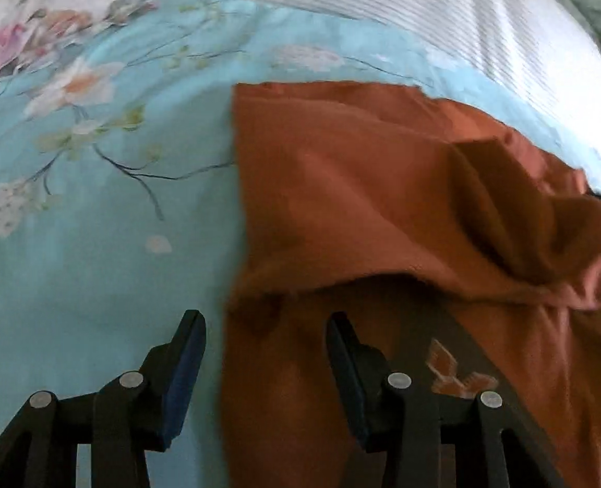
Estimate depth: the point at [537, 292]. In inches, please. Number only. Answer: 6.6
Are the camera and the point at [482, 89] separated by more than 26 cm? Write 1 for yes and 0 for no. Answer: 1
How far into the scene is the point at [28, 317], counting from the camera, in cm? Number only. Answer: 10.3
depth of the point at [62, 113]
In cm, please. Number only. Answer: 18.7
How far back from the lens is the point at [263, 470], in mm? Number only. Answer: 95
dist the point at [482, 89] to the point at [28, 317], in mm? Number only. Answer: 588
